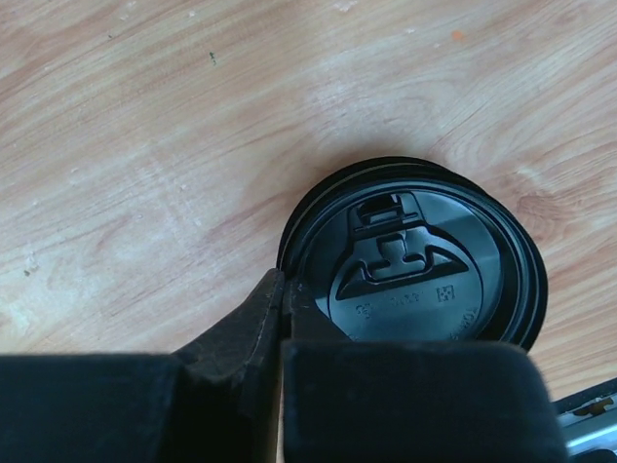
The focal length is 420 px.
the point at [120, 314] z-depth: 7.6 inches.
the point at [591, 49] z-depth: 6.6 inches.
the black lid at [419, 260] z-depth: 5.9 inches.
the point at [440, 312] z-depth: 6.1 inches.
